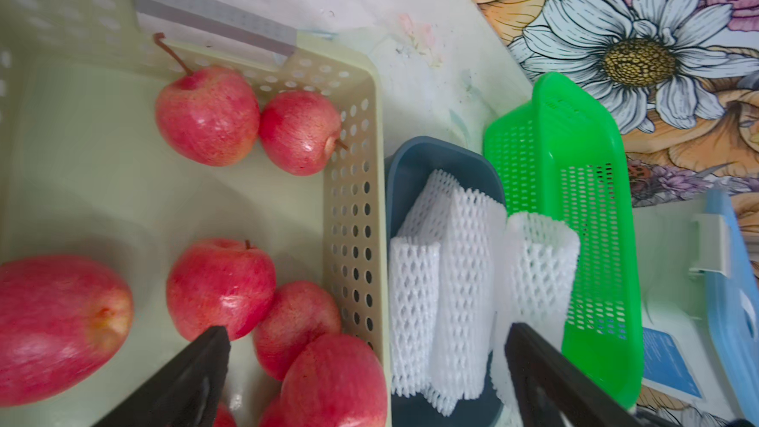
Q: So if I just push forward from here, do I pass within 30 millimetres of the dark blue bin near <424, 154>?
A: No
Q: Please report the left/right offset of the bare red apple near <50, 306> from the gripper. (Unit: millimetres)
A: left by 141
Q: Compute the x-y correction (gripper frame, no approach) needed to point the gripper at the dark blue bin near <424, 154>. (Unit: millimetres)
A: right by 53; down by 22
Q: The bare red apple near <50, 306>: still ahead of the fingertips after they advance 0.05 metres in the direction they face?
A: No
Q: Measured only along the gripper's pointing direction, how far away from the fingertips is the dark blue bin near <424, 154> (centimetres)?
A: 20.8
